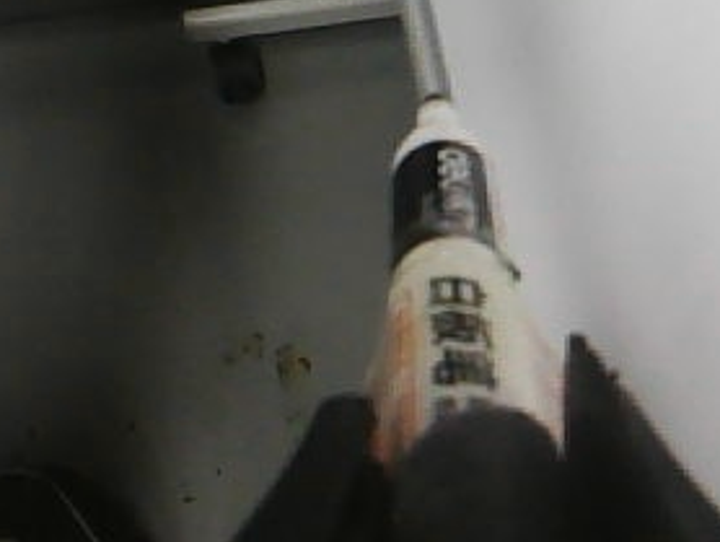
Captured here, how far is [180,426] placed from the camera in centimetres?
113.3

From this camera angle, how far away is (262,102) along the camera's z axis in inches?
48.76

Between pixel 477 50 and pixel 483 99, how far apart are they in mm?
20

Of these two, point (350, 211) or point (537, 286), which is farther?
point (350, 211)

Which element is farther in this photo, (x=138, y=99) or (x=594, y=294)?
(x=138, y=99)

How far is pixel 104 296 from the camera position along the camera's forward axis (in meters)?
1.18

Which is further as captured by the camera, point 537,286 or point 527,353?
point 537,286

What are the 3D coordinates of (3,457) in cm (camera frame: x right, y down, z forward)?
(-29.5, 15.3, 111.9)

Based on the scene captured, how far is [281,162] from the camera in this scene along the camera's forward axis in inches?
47.84

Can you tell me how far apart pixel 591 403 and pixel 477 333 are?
2.4 cm

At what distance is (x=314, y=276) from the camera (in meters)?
1.18

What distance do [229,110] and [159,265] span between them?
0.17m

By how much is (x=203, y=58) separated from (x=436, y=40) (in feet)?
2.60

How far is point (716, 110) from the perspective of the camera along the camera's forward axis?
14.24 inches

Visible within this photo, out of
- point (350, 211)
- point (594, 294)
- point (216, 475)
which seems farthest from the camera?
point (350, 211)

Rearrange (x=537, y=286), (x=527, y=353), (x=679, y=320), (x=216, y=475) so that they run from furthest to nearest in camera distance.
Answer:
(x=216, y=475), (x=537, y=286), (x=679, y=320), (x=527, y=353)

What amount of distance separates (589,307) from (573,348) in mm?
288

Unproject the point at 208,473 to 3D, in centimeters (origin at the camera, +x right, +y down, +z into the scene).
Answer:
(-12.7, 16.9, 112.0)

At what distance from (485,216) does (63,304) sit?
1051 millimetres

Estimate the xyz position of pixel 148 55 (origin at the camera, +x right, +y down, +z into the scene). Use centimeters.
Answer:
(-20.8, -21.2, 126.4)

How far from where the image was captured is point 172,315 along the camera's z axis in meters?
1.17

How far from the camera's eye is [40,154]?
1232 millimetres

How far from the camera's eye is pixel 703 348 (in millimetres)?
362
